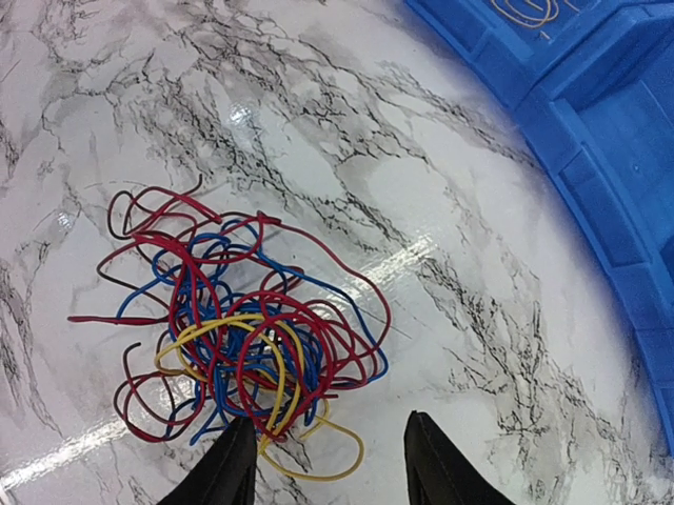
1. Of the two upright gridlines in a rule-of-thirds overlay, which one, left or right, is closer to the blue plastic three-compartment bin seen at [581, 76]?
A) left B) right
B)
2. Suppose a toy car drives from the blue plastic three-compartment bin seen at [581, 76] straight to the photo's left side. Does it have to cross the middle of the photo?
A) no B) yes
B)
